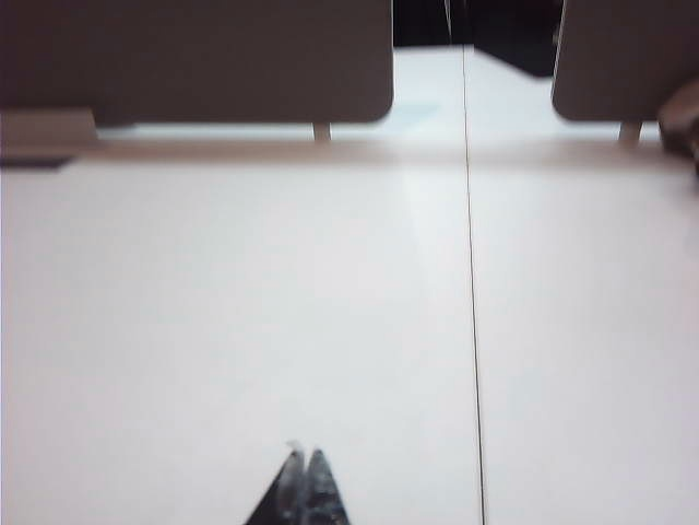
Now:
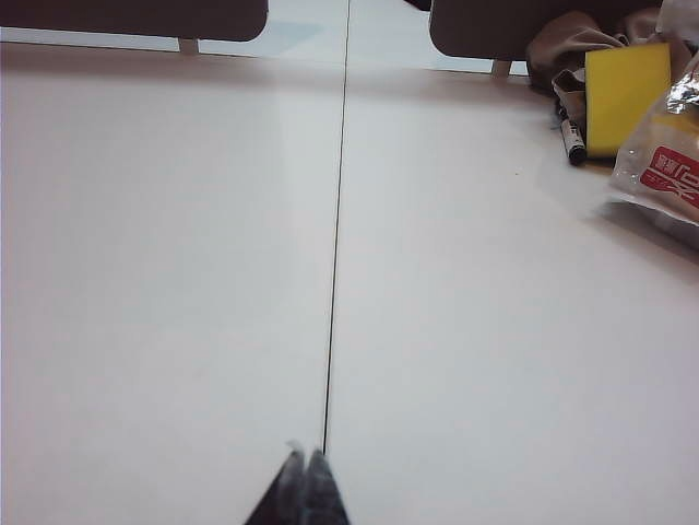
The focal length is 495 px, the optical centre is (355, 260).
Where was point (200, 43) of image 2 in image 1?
[331, 130]
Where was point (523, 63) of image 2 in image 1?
[655, 125]
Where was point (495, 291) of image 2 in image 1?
[649, 372]
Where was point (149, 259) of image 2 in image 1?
[298, 330]
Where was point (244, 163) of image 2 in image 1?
[376, 239]
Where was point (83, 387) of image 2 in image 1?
[249, 450]
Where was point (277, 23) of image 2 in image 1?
[400, 105]
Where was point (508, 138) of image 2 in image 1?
[646, 205]
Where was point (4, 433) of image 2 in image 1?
[185, 489]
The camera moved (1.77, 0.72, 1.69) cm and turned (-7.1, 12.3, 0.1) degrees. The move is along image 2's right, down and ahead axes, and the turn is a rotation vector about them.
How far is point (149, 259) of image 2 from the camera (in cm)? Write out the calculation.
In image 1: (298, 330)
Lens distortion: small
Corrected for the turn = (298, 330) rotated by (7.1, -12.3, -0.1) degrees = (187, 270)
Disparity in x = 187 - 149 = 38 px
Pixels from centre = 187 - 355 = -168 px
Depth = (focal length * move right - pixels from centre * move ahead) / disparity = (495 * 1.77 - (-168) * 1.69) / 38 = (876.15 - (-283.92)) / 38 = 1160.07 / 38 = 30.5 cm
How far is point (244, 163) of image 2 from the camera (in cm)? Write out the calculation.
In image 1: (376, 239)
Lens distortion: small
Corrected for the turn = (376, 239) rotated by (7.1, -12.3, -0.1) degrees = (268, 176)
Disparity in x = 268 - 244 = 24 px
Pixels from centre = 268 - 355 = -87 px
Depth = (focal length * move right - pixels from centre * move ahead) / disparity = (495 * 1.77 - (-87) * 1.69) / 24 = (876.15 - (-147.03)) / 24 = 1023.18 / 24 = 42.6 cm
